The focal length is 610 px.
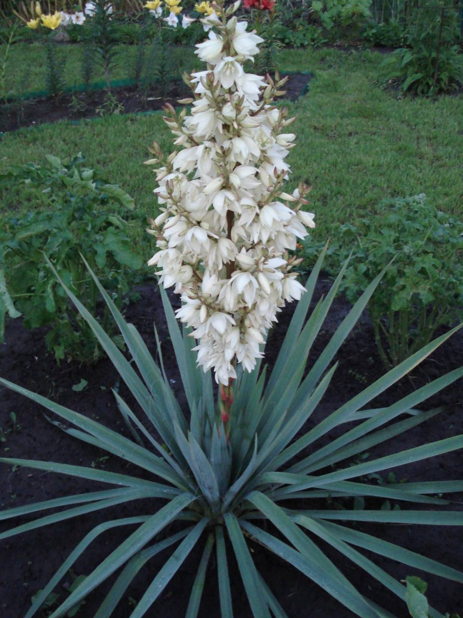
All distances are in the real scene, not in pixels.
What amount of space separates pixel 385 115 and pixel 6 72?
169 inches

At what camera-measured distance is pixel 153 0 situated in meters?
9.54

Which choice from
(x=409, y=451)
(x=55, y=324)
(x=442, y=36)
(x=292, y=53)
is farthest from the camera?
(x=292, y=53)

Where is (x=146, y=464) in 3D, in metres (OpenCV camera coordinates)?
(-0.29, 0.53, 2.06)

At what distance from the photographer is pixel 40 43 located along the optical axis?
8.46 metres

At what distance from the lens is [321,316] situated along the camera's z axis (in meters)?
2.21

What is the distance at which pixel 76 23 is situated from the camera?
8.61 m

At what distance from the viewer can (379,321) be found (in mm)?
2882

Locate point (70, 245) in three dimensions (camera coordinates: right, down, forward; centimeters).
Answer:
(-65, -25, 245)

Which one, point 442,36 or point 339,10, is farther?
point 339,10

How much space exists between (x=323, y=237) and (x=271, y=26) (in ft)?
12.0

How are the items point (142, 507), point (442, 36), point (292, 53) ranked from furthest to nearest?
1. point (292, 53)
2. point (442, 36)
3. point (142, 507)

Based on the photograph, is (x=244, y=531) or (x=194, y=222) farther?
(x=244, y=531)

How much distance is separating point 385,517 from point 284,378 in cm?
58

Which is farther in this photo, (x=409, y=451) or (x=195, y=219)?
(x=409, y=451)

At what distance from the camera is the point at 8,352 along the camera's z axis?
3.05 m

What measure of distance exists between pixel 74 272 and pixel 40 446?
765 mm

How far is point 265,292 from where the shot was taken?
1.54 meters

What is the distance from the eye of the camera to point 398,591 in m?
1.72

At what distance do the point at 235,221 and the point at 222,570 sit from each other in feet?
3.51

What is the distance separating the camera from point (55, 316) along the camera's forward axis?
2.67 metres

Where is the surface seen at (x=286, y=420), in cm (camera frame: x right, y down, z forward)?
(20, 40, 218)

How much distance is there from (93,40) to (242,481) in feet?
21.1
